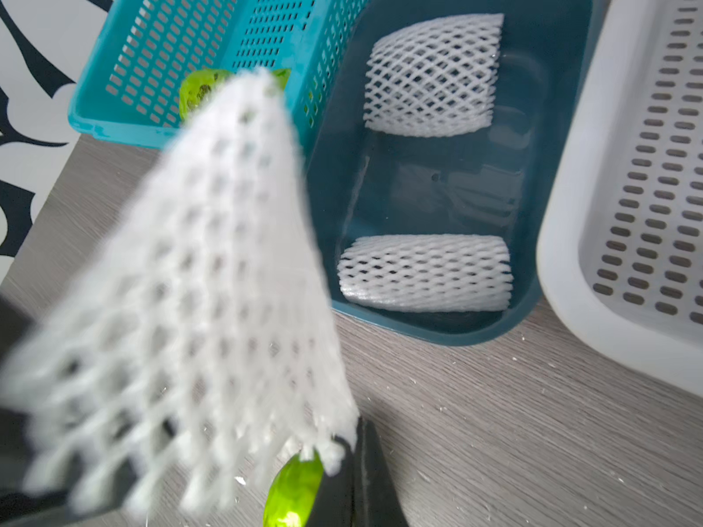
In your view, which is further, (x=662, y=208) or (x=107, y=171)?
(x=107, y=171)

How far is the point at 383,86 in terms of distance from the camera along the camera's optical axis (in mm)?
227

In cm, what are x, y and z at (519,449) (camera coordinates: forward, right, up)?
(18.5, 10.8, -11.1)

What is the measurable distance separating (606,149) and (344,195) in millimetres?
167

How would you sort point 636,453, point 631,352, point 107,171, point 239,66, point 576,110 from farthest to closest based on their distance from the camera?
point 107,171 → point 239,66 → point 636,453 → point 576,110 → point 631,352

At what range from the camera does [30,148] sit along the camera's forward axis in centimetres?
48.8

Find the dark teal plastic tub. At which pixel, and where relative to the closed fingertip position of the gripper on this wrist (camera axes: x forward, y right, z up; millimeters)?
(541, 113), offset (129, 143, 158)

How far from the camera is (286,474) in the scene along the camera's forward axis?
0.176 metres

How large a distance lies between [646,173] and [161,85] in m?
0.449

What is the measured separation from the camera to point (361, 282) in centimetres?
18.4

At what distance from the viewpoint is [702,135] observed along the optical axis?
0.179 meters

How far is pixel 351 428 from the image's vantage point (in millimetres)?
86

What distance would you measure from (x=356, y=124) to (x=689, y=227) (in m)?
0.229

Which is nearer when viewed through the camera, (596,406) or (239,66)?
(596,406)

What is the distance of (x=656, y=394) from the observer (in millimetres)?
167

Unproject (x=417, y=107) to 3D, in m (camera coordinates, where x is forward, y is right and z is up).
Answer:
(0.224, 0.050, 0.110)

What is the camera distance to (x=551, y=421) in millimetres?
182

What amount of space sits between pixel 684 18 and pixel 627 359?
0.250 meters
